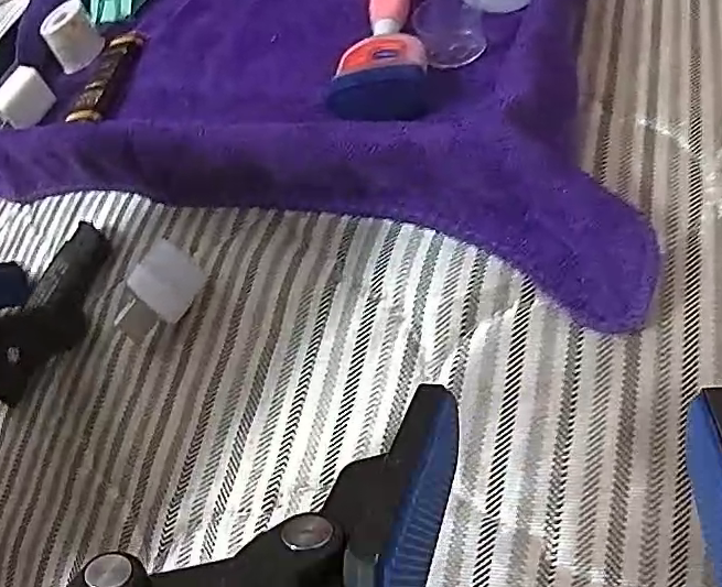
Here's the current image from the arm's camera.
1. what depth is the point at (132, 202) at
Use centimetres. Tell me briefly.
The depth is 27.7 cm.
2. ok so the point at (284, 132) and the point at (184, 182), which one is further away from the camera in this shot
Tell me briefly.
That's the point at (184, 182).
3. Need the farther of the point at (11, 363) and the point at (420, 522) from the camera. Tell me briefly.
The more distant is the point at (11, 363).
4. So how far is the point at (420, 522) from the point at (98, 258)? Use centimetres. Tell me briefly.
They're about 20.9 cm apart.
